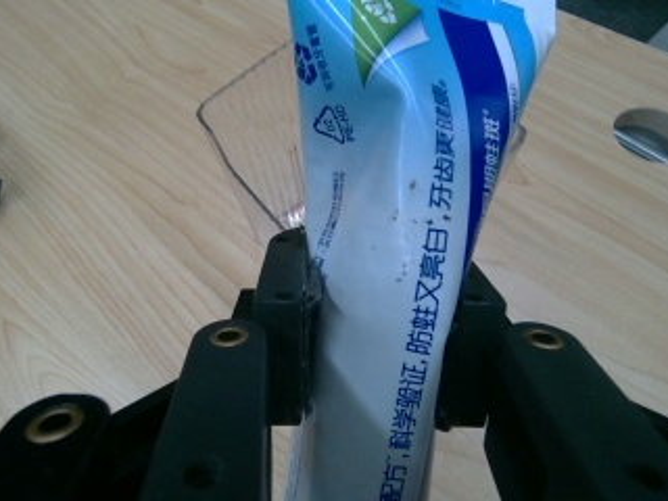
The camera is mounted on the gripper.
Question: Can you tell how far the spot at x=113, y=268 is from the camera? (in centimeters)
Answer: 28.3

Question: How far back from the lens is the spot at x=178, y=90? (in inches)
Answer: 14.0

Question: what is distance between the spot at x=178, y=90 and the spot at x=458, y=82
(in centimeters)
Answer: 33.9

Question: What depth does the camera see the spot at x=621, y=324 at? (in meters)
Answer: 0.250

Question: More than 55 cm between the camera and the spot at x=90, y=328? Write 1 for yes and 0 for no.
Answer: 0

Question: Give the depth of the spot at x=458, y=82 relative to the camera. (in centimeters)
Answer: 6.5

